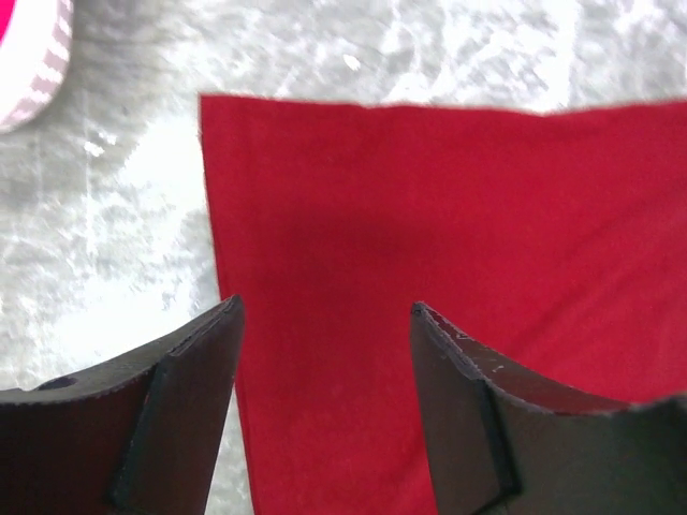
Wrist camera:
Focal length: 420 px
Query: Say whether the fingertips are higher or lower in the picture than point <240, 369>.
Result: In the picture, the fingertips appear higher than point <240, 369>.
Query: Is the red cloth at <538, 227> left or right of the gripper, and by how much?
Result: For the red cloth at <538, 227>: 13.9 cm right.
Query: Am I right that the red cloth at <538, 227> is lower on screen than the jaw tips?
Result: No.
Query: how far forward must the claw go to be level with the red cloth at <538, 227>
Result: 12.1 cm in the pointing direction.
